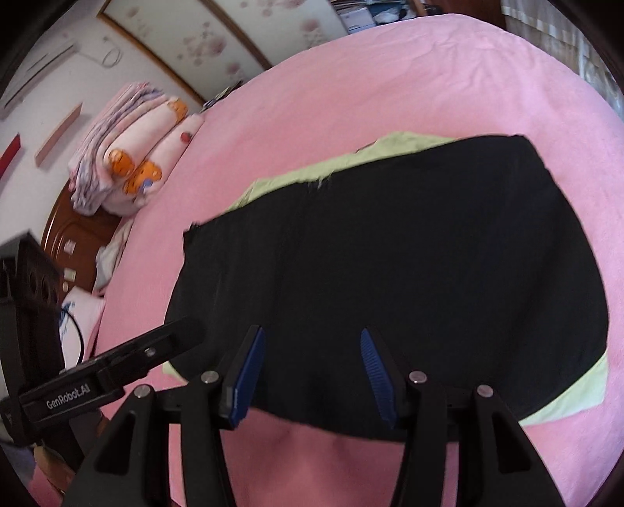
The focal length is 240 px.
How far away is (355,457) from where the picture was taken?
15.1 centimetres

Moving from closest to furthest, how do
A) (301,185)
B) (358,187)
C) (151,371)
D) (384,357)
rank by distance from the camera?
(384,357) < (358,187) < (301,185) < (151,371)

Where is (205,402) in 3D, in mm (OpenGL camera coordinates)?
(-34, -43, -62)

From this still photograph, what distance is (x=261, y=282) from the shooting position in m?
0.259

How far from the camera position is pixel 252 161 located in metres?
0.472

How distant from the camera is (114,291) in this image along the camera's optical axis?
0.676 m

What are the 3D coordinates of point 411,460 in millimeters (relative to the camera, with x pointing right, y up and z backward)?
(25, -48, -42)

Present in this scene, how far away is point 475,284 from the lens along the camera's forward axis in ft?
0.491

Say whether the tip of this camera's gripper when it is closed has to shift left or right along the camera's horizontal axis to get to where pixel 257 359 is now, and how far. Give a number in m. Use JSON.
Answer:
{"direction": "left", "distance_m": 0.025}

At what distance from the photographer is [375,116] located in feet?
1.083

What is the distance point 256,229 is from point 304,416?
219 mm

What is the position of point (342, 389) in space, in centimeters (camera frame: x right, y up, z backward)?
(2.4, -10.1, -18.1)

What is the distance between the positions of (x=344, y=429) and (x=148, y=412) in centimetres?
16.5

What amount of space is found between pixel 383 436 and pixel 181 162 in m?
1.136

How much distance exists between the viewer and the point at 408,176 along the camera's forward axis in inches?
8.44

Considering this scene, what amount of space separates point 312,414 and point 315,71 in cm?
89.6

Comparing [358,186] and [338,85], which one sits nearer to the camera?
[358,186]

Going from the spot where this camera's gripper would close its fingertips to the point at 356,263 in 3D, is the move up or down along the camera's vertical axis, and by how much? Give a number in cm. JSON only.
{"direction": "up", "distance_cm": 4.0}

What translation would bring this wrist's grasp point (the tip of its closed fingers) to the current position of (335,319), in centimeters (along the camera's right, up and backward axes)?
(1.8, -0.9, -7.6)

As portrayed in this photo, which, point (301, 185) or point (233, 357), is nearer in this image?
point (233, 357)

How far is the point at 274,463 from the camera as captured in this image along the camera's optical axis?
18.0 centimetres

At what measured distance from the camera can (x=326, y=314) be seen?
0.693ft

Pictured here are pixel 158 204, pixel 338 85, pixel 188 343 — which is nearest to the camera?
pixel 188 343

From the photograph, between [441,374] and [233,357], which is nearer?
[233,357]

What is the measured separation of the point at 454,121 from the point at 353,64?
0.468 m

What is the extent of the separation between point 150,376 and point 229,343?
0.272m

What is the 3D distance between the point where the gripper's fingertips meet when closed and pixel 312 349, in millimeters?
84
